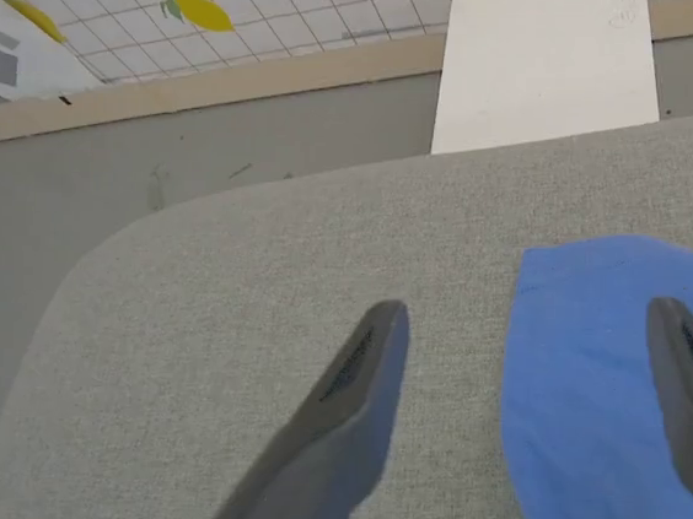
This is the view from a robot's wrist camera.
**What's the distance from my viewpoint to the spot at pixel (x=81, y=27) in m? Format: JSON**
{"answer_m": 0.932}

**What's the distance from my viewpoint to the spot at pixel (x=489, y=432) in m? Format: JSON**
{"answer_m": 0.207}

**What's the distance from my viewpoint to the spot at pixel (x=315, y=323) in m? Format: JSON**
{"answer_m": 0.271}

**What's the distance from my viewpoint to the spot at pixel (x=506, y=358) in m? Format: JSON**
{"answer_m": 0.217}

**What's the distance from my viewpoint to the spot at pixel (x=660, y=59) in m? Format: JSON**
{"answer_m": 0.724}

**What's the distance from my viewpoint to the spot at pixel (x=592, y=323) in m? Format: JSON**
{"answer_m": 0.208}

